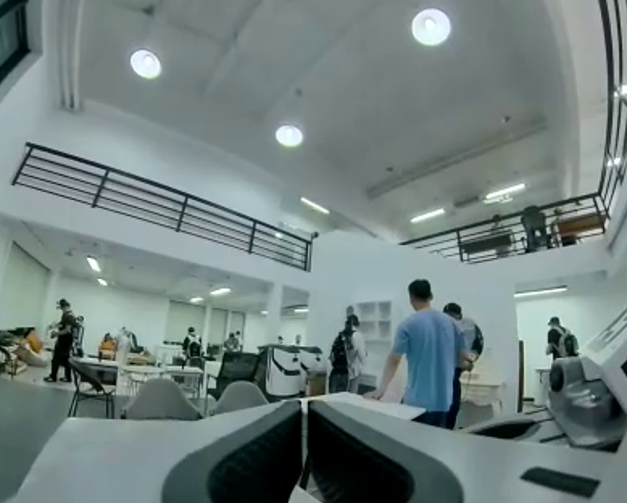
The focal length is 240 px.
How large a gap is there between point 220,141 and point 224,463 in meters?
5.506

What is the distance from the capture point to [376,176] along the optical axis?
607.4 centimetres

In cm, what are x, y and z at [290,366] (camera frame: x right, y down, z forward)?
(-36.1, 187.3, 366.9)

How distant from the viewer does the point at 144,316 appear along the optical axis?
4394mm

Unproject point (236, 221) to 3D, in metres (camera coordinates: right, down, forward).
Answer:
(-1.504, -0.604, 4.658)

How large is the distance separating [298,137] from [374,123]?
1530 mm

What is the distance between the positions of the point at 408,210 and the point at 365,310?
12.586 ft

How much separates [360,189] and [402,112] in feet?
8.248

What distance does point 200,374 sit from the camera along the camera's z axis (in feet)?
12.185

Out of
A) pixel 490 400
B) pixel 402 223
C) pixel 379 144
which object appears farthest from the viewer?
pixel 402 223

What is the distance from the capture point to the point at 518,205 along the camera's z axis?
4.739 metres

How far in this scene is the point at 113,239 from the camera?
3131 millimetres

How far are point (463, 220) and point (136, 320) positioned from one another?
7.841 metres

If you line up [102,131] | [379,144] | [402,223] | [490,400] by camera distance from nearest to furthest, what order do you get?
[490,400] → [102,131] → [379,144] → [402,223]

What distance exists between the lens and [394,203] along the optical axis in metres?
6.558

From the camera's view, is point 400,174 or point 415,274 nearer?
point 415,274

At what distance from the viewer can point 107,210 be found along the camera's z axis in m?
3.156

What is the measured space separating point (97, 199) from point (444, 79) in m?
5.975

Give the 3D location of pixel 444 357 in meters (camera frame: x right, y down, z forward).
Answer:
(1.074, 0.831, 1.739)

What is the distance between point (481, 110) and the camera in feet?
12.903

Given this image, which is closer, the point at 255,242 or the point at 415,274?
the point at 415,274

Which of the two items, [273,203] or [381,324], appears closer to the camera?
[381,324]

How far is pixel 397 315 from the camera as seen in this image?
3.640m
